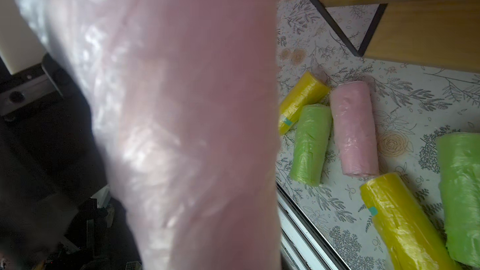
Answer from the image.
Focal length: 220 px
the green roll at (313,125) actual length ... 135 mm.
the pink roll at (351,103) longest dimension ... 143 mm.
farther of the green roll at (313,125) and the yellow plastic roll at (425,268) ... The green roll.
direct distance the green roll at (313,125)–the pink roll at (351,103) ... 68 mm.
